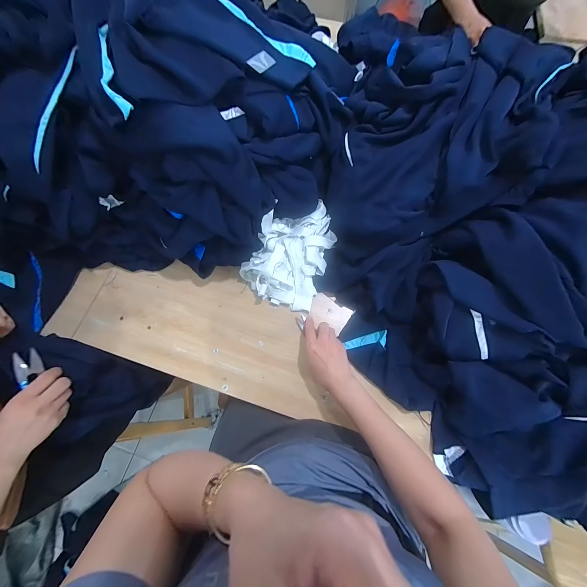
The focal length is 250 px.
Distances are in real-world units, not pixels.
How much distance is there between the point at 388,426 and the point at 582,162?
498 mm

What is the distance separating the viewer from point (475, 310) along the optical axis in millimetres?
422

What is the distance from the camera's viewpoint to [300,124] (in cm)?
46.2

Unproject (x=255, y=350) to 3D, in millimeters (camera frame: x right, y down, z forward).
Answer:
(-78, 117, 515)

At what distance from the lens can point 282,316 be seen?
0.536m

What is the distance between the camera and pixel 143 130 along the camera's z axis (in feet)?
1.170

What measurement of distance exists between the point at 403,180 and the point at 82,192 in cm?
59.2

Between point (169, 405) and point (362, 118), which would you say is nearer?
point (362, 118)

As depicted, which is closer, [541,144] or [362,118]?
[541,144]

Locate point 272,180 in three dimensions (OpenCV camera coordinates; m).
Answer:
(-0.039, -0.207, 0.460)

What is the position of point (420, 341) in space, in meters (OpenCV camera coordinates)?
(0.243, 0.093, 0.482)

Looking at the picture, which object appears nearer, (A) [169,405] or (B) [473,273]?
(B) [473,273]

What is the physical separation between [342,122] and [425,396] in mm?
567

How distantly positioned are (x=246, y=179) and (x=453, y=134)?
1.294ft

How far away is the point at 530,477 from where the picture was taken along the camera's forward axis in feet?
1.350

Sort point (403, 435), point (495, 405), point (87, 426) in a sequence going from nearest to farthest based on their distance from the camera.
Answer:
1. point (403, 435)
2. point (495, 405)
3. point (87, 426)

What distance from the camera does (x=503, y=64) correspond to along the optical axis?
0.440m

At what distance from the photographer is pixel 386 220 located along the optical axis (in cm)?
47.9

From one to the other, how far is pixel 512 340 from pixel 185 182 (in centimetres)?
58.2

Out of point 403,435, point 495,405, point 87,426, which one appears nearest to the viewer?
point 403,435

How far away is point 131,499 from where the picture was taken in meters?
0.249

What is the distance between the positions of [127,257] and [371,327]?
550 millimetres

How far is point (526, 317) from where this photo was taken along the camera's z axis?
1.260 feet
